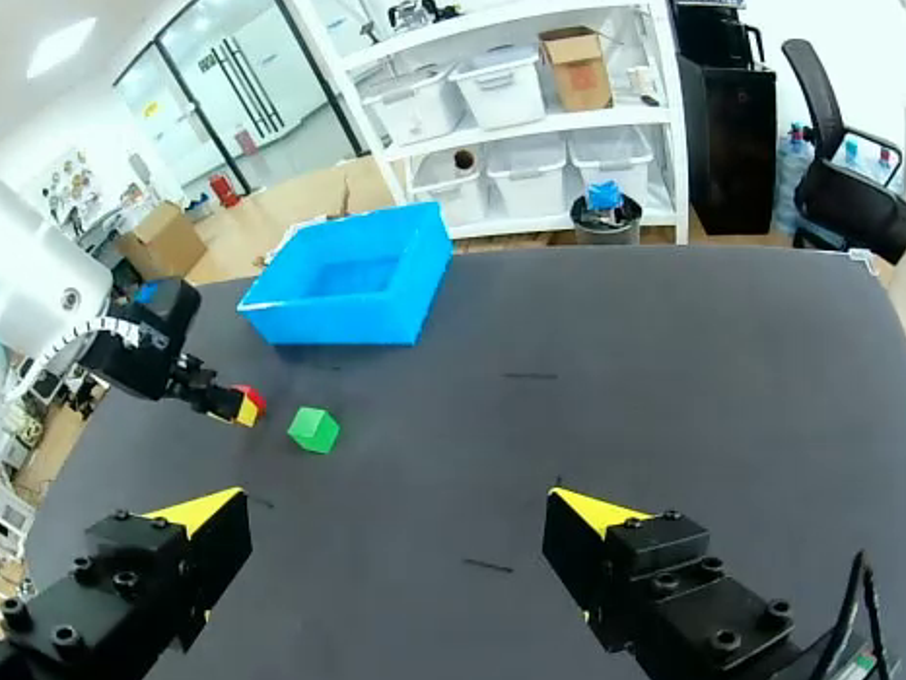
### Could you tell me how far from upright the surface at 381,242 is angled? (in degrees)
5 degrees

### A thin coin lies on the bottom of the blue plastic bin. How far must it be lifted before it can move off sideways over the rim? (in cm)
7 cm

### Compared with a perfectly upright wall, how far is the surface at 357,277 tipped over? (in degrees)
87 degrees

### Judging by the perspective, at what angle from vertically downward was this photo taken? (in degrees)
47 degrees

